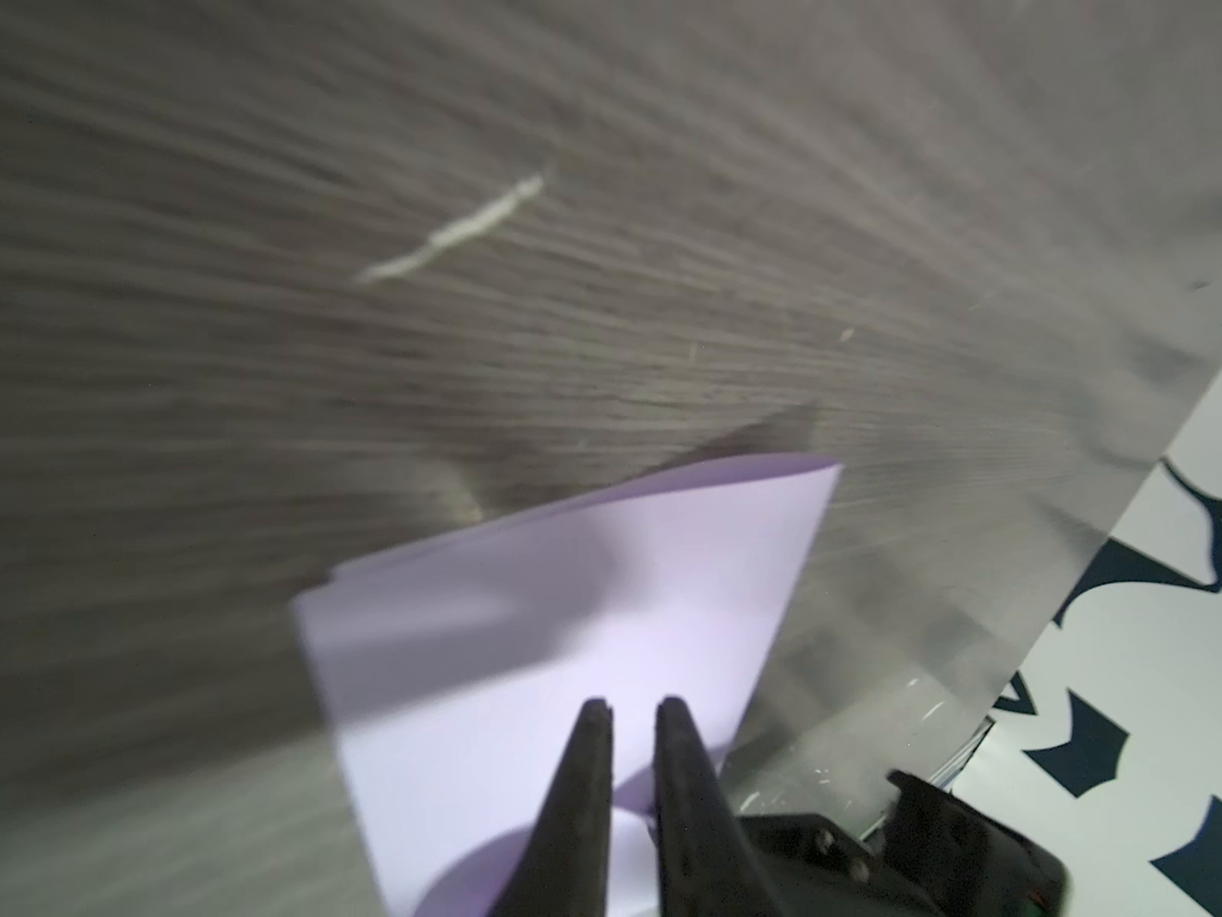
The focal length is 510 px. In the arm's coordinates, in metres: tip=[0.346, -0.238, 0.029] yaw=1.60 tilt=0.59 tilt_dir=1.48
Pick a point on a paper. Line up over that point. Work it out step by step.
Paper: pixel (619, 594)
Where the gripper would land: (580, 667)
Error right in the picture ~ 0.009 m
Error up in the picture ~ 0.016 m
Picture right, in the arm's axes = (cos(yaw), sin(yaw)) = (cos(1.60), sin(1.60)) = (-0.029, 1.000)
Picture up, in the arm's axes = (-sin(yaw), cos(yaw)) = (-1.000, -0.029)
Move = error right * picture right + error up * picture up = 0.009 * (-0.029, 1.000) + 0.016 * (-1.000, -0.029) = (-0.016, 0.009) m
New position = tip + move = (0.346, -0.238) + (-0.016, 0.009) = (0.330, -0.229) m
Length of the move = sqrt((-0.016)**2 + 0.009**2) = 0.018 m
Lined up to begin with (within 0.02 m)? 0.018 < 0.02, so yes
